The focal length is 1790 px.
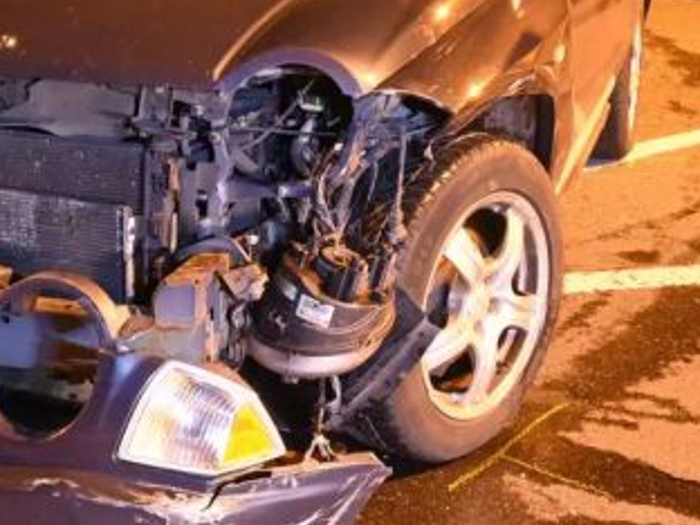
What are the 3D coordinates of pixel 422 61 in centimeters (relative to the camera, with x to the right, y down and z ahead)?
(16, -44, 397)

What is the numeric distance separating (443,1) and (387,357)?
892 mm

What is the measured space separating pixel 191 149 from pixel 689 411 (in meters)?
2.05

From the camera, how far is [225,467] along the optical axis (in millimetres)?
3138

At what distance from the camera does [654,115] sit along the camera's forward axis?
917 cm

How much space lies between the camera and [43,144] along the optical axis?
367 centimetres

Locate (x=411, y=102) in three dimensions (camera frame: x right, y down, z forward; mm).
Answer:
(138, -361, 4041)

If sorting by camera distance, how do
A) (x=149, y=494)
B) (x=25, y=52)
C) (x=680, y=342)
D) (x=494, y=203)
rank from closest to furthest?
1. (x=149, y=494)
2. (x=25, y=52)
3. (x=494, y=203)
4. (x=680, y=342)

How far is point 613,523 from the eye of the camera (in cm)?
434

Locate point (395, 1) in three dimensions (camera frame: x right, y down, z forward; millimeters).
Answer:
(105, -599, 4101)

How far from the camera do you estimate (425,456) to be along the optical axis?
4376mm

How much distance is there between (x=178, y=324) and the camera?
335 cm

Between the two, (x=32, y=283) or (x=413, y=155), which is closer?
(x=32, y=283)

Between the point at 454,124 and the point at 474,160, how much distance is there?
18cm

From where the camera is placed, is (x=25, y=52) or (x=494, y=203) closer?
(x=25, y=52)

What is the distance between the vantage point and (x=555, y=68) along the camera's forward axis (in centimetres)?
502

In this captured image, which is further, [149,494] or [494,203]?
[494,203]

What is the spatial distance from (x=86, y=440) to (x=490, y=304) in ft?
5.79

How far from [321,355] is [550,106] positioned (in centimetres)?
158

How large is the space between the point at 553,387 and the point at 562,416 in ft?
0.78

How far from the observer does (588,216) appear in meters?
7.19

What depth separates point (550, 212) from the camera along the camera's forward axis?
471 cm

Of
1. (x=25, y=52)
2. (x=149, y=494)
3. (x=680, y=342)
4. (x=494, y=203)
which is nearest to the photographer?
(x=149, y=494)
